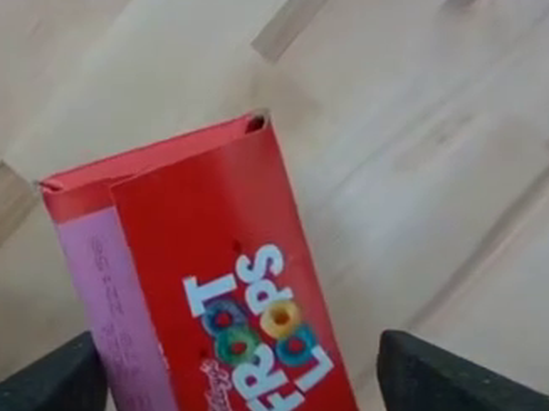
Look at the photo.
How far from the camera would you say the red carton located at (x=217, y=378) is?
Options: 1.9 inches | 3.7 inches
3.7 inches
